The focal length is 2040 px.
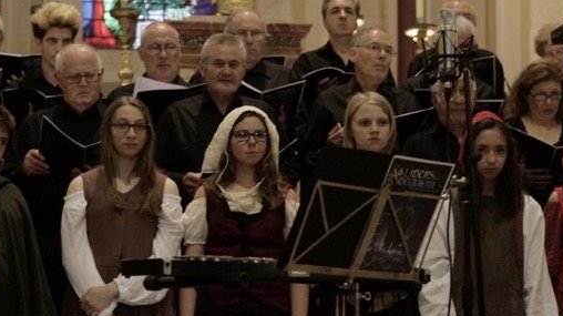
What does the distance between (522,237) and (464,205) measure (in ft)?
2.09

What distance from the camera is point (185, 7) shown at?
1710 cm

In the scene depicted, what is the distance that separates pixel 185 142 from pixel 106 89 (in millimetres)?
6714

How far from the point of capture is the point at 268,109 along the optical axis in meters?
8.68

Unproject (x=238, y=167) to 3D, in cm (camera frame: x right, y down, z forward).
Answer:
(-17, 4, 793)

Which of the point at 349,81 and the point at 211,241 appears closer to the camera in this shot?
the point at 211,241

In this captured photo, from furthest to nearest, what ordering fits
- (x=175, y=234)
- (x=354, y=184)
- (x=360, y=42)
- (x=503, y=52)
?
(x=503, y=52), (x=360, y=42), (x=175, y=234), (x=354, y=184)

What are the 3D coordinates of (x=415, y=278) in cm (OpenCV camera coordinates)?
(40, 36, 612)

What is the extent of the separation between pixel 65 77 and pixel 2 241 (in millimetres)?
1488

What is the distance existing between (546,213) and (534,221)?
32 cm

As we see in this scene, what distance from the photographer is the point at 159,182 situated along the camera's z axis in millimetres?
7736

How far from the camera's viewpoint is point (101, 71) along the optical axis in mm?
8803

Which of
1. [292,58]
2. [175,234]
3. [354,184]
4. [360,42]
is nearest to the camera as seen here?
[354,184]

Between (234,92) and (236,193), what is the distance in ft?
3.65

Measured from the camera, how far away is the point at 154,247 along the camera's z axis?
760 centimetres

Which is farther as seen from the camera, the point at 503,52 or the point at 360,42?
the point at 503,52

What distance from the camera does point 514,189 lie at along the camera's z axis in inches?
309

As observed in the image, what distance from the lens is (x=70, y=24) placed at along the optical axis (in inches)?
392

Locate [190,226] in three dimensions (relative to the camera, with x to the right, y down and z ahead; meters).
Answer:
(-0.34, 0.26, 7.71)

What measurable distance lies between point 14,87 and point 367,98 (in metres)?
2.22

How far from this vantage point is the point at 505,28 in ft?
53.3

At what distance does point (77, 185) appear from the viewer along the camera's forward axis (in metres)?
7.67
